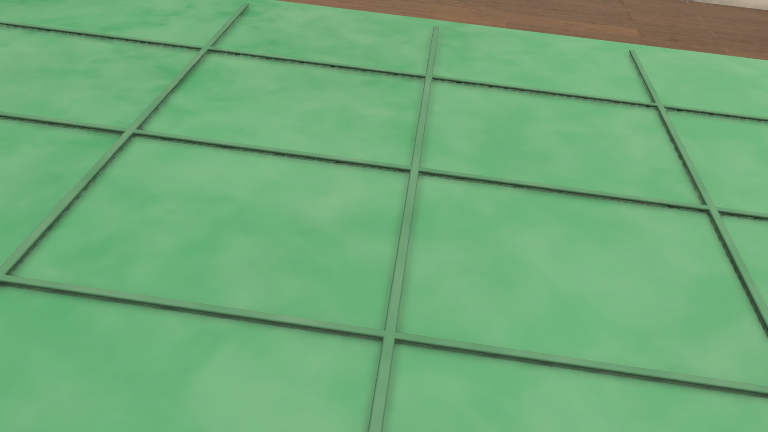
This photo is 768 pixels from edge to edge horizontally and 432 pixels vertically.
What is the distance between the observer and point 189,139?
0.37 meters

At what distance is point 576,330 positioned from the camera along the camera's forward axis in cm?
27.6

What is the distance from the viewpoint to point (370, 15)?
1.868 ft

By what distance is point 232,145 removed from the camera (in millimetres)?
370

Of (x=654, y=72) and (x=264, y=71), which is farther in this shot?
(x=654, y=72)

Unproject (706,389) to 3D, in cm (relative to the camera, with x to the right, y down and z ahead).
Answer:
(13.1, 7.0, 25.6)

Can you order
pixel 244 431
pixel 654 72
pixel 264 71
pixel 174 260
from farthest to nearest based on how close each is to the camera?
pixel 654 72 → pixel 264 71 → pixel 174 260 → pixel 244 431

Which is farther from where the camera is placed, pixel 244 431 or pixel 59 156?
pixel 59 156

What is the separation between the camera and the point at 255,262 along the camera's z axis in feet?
0.97

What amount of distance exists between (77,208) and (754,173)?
0.40 meters

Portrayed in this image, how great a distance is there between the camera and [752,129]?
448 mm

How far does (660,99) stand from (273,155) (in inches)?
11.71

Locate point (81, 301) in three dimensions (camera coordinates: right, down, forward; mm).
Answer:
(-128, 36, 267)

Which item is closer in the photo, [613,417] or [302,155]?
[613,417]

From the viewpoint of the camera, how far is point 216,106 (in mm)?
412

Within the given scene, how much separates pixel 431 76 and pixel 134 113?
209 millimetres

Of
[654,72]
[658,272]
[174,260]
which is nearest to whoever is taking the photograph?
[174,260]

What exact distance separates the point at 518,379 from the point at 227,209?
0.17 meters

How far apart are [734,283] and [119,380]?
0.28 m

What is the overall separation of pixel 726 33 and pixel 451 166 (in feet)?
10.62

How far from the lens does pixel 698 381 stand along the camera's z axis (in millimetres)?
255

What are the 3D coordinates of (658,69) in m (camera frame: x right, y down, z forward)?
(0.227, -0.121, 0.523)

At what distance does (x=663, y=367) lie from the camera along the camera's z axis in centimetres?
26.4
